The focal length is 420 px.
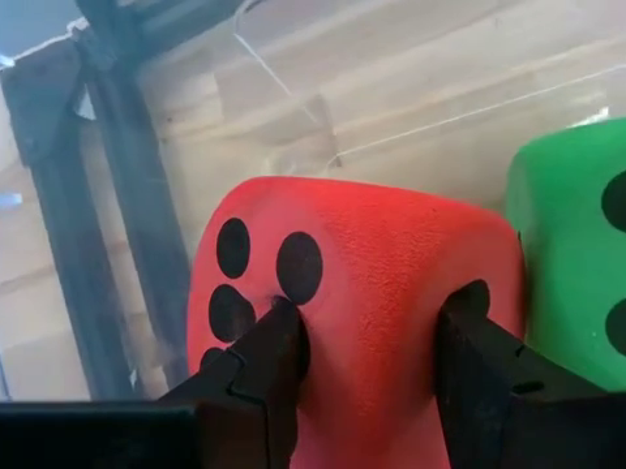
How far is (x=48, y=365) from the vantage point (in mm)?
277

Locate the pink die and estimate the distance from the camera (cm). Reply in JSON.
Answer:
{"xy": [350, 293], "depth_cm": 8.7}

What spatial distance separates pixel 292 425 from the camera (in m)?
0.087

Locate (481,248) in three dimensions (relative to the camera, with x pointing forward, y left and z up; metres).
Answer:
(0.102, -0.041, -0.003)

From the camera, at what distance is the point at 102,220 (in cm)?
24.4

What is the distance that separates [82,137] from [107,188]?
3.1 cm

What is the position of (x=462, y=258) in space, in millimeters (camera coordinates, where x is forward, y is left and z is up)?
(96, -34, -6)

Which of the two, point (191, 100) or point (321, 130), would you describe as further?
point (191, 100)

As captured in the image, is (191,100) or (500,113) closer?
(500,113)

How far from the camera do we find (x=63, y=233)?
245 mm

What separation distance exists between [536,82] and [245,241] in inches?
6.09

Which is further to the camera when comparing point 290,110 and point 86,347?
point 86,347

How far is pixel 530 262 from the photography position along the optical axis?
12.0cm

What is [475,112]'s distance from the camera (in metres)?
0.194

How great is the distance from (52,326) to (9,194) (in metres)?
0.092

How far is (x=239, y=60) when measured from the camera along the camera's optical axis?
228 millimetres

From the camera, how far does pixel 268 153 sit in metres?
0.225

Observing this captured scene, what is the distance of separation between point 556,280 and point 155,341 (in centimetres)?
20.4
